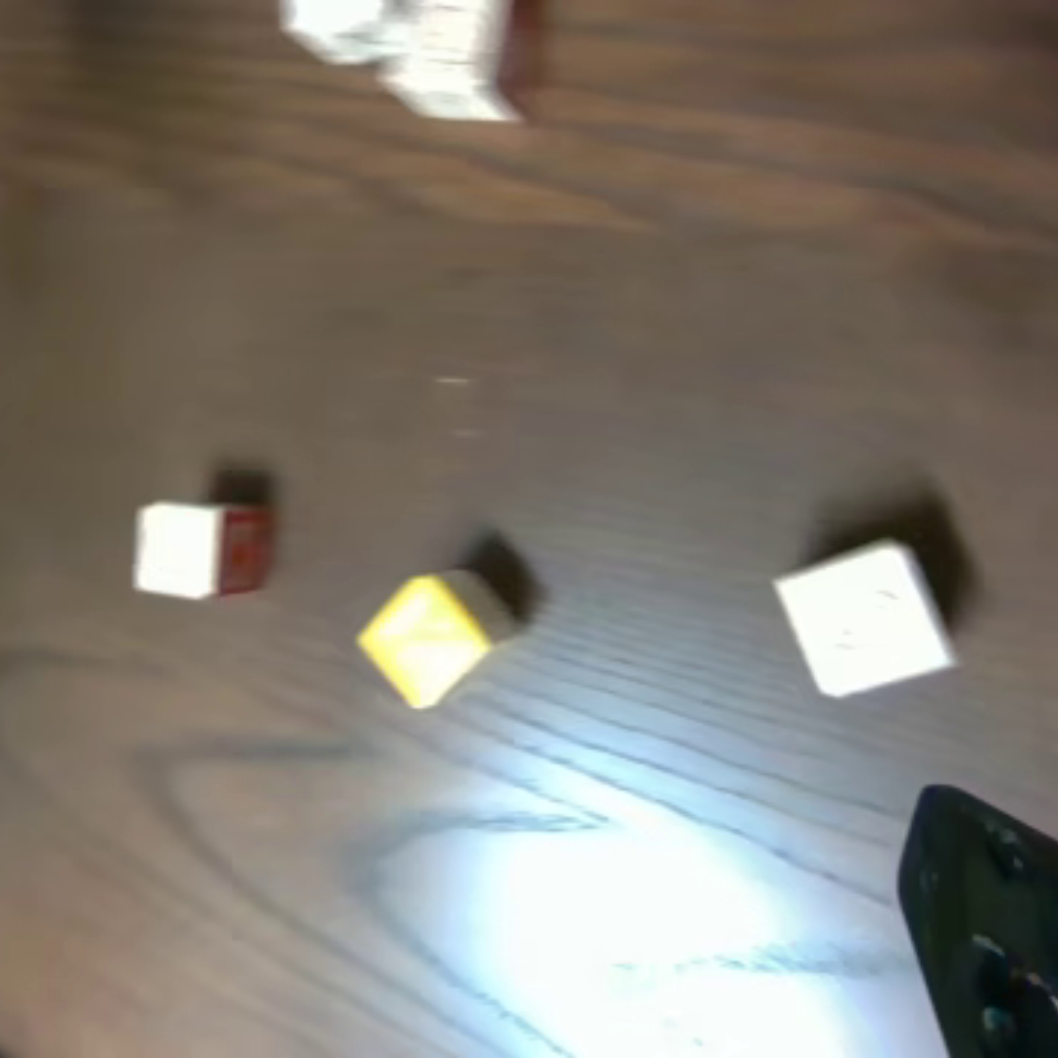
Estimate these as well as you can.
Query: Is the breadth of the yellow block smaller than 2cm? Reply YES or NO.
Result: NO.
